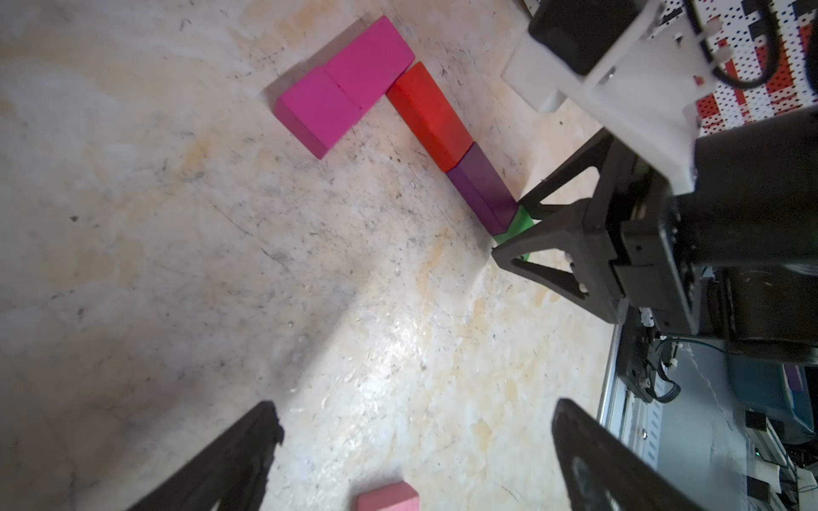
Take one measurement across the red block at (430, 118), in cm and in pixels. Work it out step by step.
True span ≈ 3.1 cm
Opposite edges: (412, 131), (450, 105)
Span in the image = √((450 − 412)² + (131 − 105)²) = 46 px
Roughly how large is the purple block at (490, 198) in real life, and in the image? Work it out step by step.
True span ≈ 5.9 cm
Opposite edges: (462, 159), (509, 225)
Span in the image = √((509 − 462)² + (225 − 159)²) = 81 px
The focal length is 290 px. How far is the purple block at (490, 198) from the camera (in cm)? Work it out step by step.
Distance = focal length × true span / span in the image = 290 × 5.9 / 81 = 21.1 cm
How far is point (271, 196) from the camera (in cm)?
13.8
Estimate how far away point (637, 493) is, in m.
0.061
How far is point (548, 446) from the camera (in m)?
0.232
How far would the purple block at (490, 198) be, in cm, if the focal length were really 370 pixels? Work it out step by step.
Distance = focal length × true span / span in the image = 370 × 5.9 / 81 = 27.0 cm
